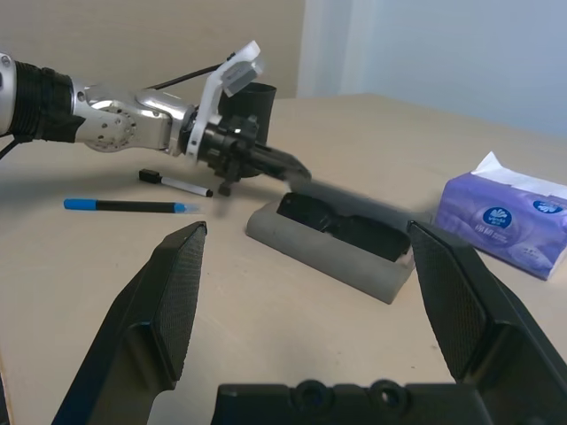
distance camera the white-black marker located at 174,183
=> From where the picture was taken, the white-black marker located at 174,183 is about 0.452 meters away.
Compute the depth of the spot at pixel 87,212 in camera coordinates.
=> From where the picture was taken, the spot at pixel 87,212 is about 0.381 meters away.
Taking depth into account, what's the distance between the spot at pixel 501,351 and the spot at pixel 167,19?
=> The vector from the spot at pixel 501,351 to the spot at pixel 167,19 has a length of 1.020 meters.
